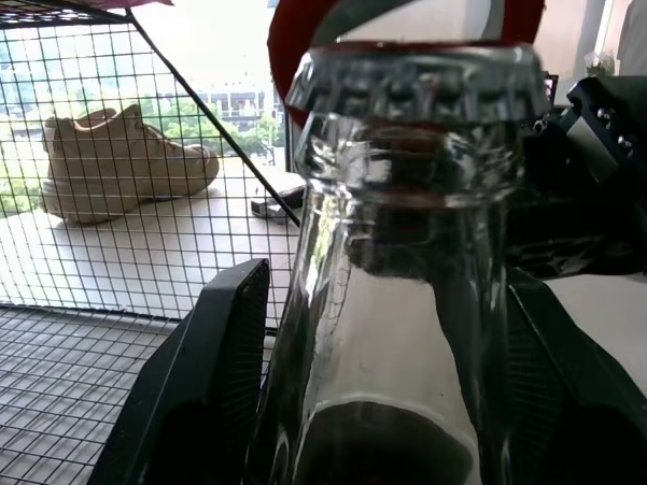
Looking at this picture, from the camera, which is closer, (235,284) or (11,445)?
(235,284)

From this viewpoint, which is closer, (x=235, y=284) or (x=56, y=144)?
(x=235, y=284)

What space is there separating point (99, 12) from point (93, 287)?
22.3 centimetres

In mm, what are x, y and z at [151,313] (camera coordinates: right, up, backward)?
(-128, -53, -314)

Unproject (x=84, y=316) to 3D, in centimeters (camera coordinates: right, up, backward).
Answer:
(-17.9, -5.6, -31.5)

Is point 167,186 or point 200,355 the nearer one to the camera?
point 200,355

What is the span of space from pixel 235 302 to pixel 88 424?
7.75 inches

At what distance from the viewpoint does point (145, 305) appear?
1.059 feet

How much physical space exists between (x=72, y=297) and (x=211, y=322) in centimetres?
32.4

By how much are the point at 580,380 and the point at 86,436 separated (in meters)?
0.23

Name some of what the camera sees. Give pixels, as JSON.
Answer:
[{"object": "metal crown cap", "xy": [416, 85]}]

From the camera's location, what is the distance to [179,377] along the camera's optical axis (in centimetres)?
6.3

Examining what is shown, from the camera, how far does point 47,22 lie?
0.24 m

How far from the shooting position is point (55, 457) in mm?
198

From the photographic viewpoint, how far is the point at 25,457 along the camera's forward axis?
19.9 centimetres

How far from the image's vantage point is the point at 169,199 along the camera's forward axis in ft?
1.95

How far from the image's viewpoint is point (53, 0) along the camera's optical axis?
0.19 m

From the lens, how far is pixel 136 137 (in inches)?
20.38
